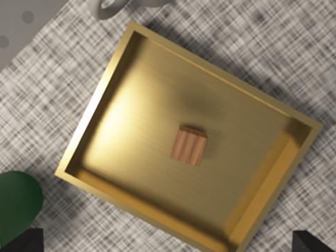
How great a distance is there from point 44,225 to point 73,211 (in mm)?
39

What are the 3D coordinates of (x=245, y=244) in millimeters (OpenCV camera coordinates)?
(78, 119, 311)

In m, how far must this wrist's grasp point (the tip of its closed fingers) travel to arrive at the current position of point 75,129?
0.242

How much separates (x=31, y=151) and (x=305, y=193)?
1.003 feet

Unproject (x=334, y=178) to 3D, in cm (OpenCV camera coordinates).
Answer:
(18.0, 5.7, 33.3)

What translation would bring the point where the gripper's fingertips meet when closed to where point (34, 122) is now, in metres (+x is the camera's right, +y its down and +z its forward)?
(-0.146, -0.050, 0.217)

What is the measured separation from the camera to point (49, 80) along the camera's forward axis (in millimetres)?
333

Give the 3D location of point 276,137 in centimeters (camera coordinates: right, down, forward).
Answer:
(11.5, 1.2, 32.6)

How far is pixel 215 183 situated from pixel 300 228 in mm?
108

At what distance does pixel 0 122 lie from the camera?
0.343 metres

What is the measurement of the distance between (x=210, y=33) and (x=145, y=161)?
0.493 ft

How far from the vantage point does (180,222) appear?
1.099ft

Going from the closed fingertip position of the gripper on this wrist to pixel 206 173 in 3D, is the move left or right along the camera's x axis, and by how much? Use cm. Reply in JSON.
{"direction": "right", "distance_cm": 4.1}

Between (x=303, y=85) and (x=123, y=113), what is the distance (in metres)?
0.190

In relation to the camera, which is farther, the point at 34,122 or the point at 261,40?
the point at 34,122

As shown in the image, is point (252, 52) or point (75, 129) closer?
point (252, 52)

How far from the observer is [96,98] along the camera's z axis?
297 millimetres

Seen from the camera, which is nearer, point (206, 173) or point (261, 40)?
point (261, 40)

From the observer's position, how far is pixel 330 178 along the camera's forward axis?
333 millimetres

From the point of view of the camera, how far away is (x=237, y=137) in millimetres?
328

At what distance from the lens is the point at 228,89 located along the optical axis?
321mm

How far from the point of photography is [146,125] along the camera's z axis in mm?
331

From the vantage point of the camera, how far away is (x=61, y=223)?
357 mm

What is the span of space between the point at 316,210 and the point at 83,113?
0.907ft
